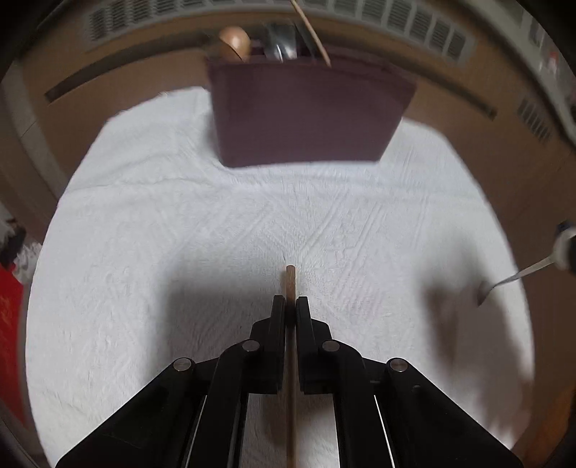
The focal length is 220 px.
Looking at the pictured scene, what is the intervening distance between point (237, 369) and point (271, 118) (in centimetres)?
17.5

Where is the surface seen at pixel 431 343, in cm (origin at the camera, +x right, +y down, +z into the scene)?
(11.3, 8.0, 13.6)

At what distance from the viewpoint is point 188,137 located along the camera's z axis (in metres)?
0.216

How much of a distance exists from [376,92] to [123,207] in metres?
0.250

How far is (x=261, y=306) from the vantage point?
0.140m

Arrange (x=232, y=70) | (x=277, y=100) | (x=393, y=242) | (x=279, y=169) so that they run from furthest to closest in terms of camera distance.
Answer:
1. (x=279, y=169)
2. (x=393, y=242)
3. (x=277, y=100)
4. (x=232, y=70)

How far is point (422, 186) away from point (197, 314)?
0.863 ft

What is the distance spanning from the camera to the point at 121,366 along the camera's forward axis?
0.338 ft

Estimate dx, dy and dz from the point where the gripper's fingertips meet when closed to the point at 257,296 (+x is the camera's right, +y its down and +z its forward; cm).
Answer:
(-2.1, 0.0, 1.3)

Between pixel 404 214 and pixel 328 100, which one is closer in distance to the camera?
pixel 328 100

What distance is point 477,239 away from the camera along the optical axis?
0.650 ft

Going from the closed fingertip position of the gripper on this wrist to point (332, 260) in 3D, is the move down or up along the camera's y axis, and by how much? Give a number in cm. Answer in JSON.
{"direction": "up", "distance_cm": 2.2}

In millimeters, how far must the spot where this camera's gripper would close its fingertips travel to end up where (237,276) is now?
41

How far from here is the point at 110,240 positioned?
14.6cm

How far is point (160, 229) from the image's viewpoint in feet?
0.516

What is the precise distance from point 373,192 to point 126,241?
23.0 cm

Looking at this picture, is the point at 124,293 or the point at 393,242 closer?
the point at 124,293

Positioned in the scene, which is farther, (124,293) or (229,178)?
(229,178)

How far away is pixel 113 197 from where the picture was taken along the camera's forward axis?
0.545 feet

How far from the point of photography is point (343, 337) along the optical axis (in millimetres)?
136

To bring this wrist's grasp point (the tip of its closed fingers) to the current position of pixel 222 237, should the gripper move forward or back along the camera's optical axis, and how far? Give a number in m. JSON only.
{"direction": "forward", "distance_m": 0.031}

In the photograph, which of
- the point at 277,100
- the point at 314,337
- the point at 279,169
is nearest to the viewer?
the point at 314,337

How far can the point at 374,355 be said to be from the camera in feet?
0.429

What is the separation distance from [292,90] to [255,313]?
0.164 metres

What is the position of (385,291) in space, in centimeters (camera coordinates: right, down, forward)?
(7.4, 3.6, 15.5)

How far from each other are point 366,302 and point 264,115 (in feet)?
0.545

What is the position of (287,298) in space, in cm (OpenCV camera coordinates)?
(-0.1, 3.3, 13.0)
